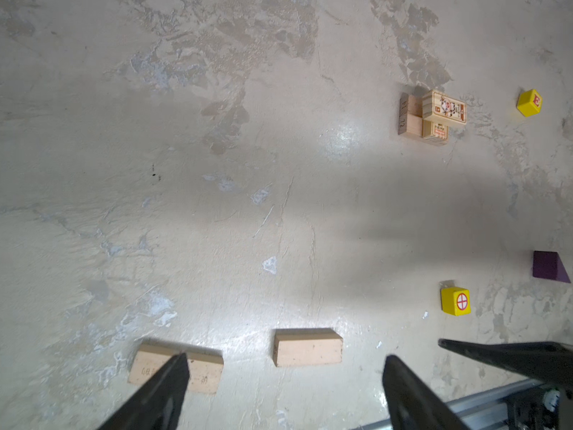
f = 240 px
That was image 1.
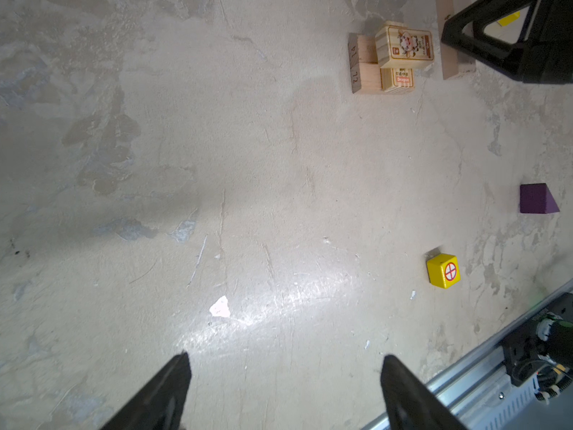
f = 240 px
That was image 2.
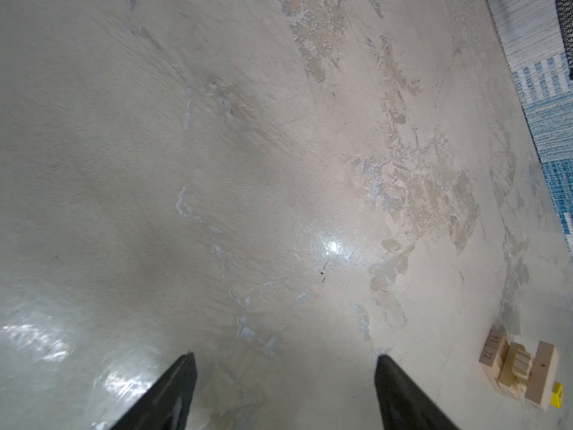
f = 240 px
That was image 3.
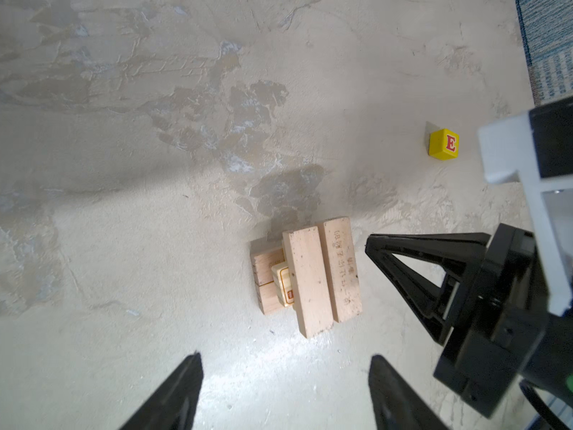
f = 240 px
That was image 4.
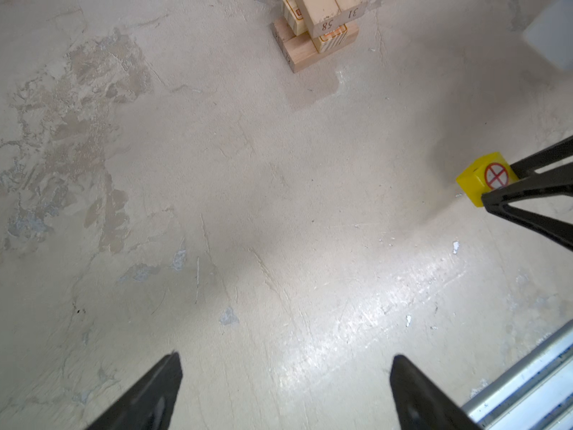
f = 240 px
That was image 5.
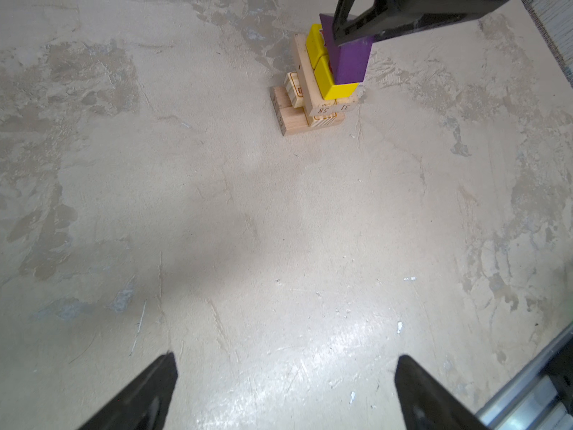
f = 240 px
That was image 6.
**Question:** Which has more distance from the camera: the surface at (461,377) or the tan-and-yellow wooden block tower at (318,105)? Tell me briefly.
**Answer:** I think the surface at (461,377).

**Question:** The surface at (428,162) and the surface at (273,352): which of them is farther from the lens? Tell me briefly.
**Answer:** It would be the surface at (428,162).

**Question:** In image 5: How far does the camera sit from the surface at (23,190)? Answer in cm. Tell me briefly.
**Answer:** Around 24.0 cm.

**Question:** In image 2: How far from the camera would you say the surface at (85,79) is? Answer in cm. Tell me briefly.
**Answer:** About 17.1 cm from the camera.

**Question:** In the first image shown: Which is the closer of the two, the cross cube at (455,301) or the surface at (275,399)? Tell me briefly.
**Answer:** The surface at (275,399) is nearer the lens.

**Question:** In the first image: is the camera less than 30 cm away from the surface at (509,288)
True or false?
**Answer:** False

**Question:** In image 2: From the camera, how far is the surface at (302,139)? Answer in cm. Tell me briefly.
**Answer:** 23.4 cm or so.

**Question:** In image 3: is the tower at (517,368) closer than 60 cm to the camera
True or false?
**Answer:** True

